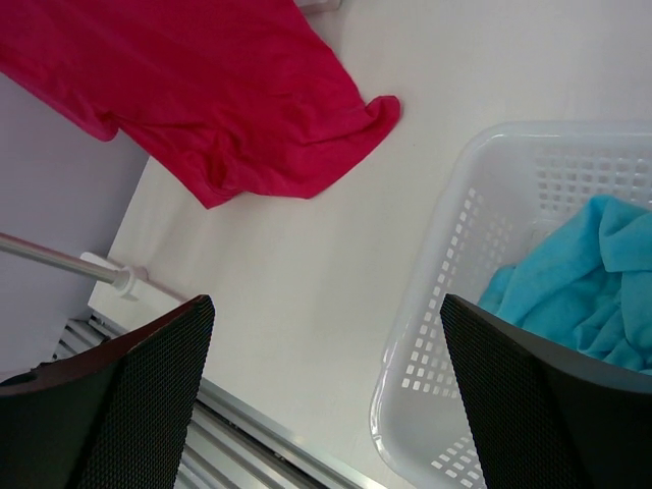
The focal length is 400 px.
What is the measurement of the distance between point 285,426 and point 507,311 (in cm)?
27.6

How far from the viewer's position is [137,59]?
56.2 centimetres

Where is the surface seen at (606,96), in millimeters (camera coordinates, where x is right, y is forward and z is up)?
(254, 361, 140)

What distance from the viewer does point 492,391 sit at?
103 millimetres

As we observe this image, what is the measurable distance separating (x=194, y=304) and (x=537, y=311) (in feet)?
0.88

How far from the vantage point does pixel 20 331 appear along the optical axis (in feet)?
2.39

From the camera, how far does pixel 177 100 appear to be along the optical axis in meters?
0.61

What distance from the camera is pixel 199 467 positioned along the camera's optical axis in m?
0.49

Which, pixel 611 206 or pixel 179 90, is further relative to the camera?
pixel 179 90

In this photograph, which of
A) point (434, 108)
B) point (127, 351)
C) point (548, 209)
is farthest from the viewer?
point (434, 108)

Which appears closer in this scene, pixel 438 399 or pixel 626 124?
pixel 626 124

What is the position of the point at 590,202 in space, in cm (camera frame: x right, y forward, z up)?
(19.6, 29.7, 3.5)

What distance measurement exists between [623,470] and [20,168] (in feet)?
2.85

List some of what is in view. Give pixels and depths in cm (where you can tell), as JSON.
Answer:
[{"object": "cloth", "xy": [571, 275], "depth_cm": 29.4}, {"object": "basket", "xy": [438, 336]}]

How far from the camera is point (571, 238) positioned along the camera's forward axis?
298 millimetres

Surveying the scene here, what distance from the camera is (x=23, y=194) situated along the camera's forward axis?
0.69m

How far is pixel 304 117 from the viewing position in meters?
0.55

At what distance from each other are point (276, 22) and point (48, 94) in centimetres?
34.6
